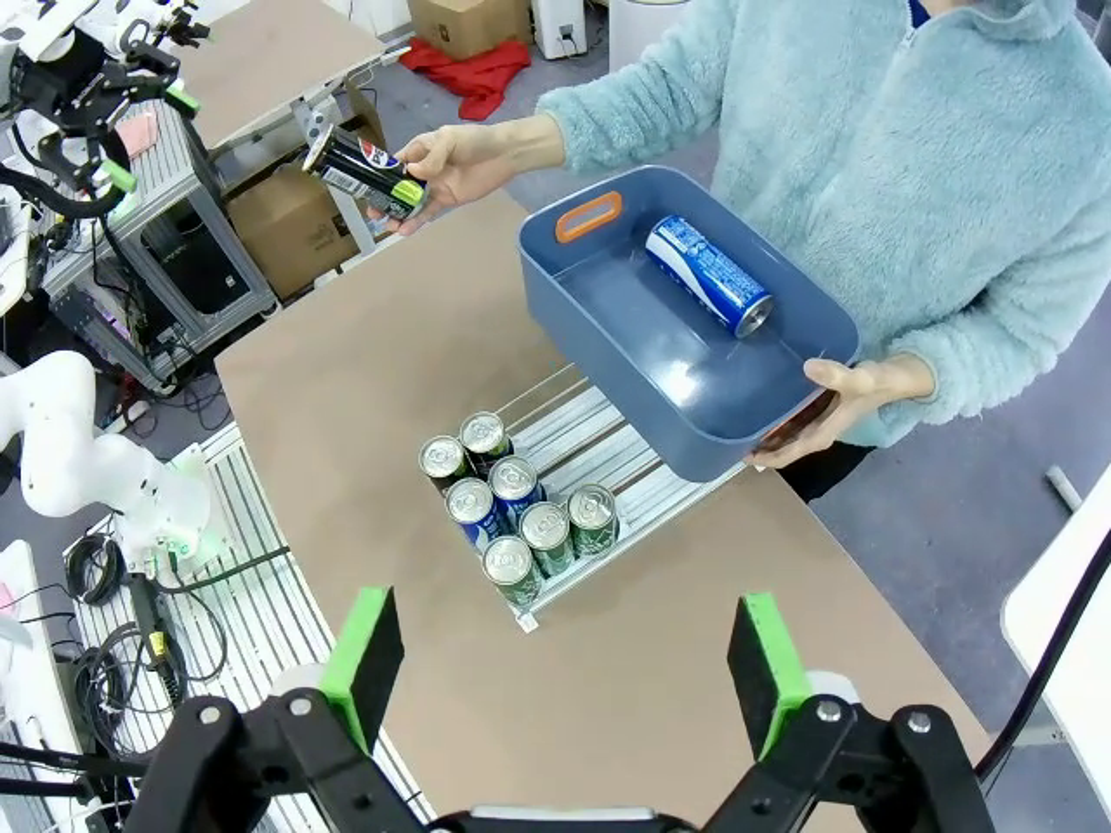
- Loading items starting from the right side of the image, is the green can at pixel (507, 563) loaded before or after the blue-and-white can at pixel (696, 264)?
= after
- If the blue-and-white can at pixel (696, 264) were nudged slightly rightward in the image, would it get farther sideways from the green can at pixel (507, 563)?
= yes
